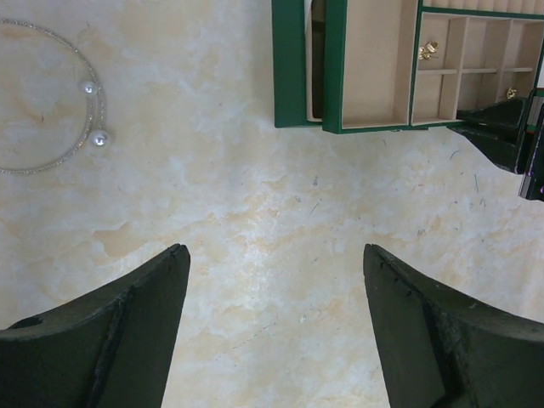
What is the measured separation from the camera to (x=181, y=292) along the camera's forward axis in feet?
0.452

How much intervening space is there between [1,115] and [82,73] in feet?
0.209

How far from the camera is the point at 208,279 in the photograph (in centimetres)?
34.3

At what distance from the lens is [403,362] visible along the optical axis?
4.05 inches

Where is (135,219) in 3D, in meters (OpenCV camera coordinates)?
(-0.115, 0.013, 0.310)

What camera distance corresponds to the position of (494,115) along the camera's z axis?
0.280 m

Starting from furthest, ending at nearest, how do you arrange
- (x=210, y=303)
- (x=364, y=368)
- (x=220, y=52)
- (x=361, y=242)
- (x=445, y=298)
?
(x=364, y=368) → (x=361, y=242) → (x=210, y=303) → (x=220, y=52) → (x=445, y=298)

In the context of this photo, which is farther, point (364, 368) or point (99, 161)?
point (364, 368)

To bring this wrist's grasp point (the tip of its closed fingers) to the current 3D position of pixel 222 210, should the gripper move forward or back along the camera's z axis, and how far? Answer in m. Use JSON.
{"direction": "forward", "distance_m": 0.188}

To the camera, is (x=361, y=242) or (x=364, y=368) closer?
(x=361, y=242)

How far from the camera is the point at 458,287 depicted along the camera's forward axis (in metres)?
0.470

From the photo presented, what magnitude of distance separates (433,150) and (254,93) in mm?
223

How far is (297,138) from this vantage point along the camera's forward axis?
354mm

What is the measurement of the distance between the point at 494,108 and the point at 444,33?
0.243 feet

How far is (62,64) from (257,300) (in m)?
0.262

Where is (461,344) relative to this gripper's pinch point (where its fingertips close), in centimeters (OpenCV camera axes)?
(3.6, 0.8, -7.8)

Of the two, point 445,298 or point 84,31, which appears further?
point 84,31

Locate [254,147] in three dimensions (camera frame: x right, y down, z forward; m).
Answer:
(-0.016, -0.052, 0.339)

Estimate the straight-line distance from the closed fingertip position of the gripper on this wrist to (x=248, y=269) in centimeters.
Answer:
21.3

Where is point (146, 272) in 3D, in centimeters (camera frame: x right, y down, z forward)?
(-3.7, 2.0, 10.9)

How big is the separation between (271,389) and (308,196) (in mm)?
208

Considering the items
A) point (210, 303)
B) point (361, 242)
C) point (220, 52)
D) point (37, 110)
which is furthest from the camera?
point (361, 242)

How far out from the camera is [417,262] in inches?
17.19

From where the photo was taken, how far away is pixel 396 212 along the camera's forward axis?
41.3 centimetres

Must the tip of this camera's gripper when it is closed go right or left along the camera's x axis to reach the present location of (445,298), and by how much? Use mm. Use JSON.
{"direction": "right", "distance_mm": 41}

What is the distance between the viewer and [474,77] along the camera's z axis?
12.95 inches

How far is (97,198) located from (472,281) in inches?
17.95
